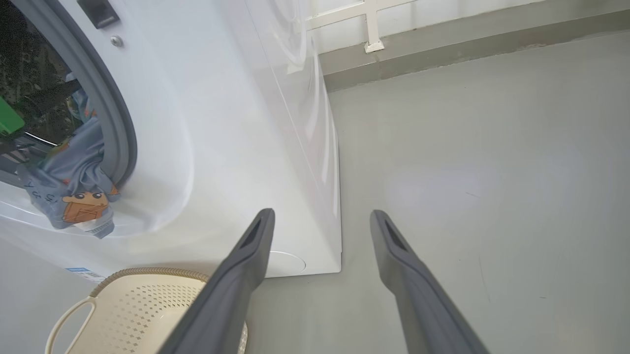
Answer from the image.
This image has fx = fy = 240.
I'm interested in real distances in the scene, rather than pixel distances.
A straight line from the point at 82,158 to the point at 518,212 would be 67.6 cm long.
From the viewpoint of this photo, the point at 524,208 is 42.7 cm away.
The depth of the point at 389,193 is 53.8 cm.
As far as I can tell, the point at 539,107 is 59.2 cm from the camera.
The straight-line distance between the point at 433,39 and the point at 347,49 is 32.7 cm.
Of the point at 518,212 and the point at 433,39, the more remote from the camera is the point at 433,39.
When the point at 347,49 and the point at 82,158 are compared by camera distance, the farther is the point at 347,49.
